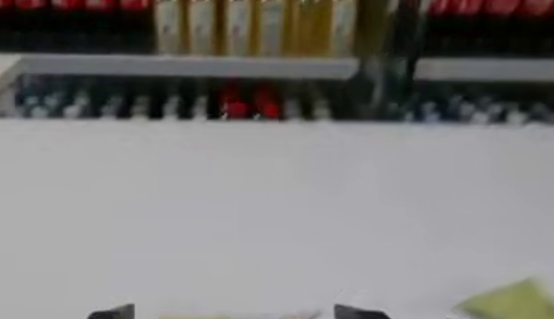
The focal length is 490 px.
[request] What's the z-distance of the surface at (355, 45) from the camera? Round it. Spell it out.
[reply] one hundred eight centimetres
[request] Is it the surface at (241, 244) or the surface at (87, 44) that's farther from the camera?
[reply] the surface at (87, 44)
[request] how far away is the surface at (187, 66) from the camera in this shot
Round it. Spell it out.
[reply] one hundred three centimetres
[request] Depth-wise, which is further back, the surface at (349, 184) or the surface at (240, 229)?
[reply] the surface at (349, 184)
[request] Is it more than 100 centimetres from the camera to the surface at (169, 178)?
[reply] no
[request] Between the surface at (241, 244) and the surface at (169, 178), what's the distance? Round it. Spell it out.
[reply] twelve centimetres
